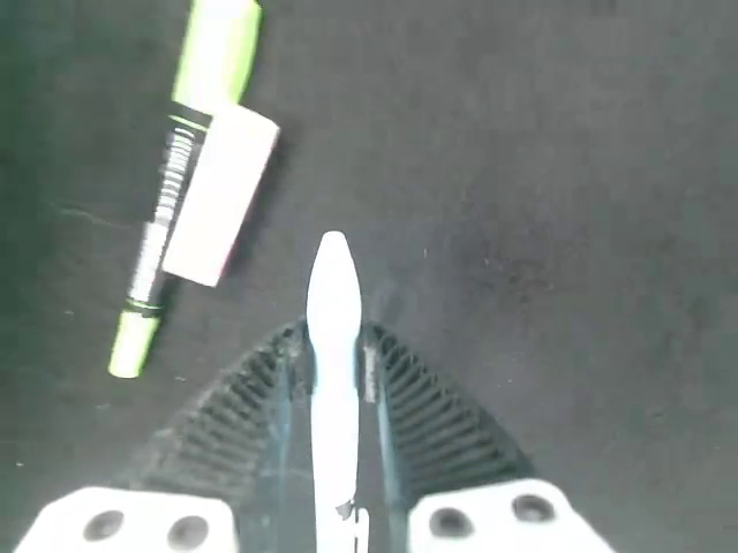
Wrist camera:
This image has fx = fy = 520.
[INFO] approx. length of the pink eraser: 6.2 centimeters.
[INFO] width of the pink eraser: 2.1 centimeters.
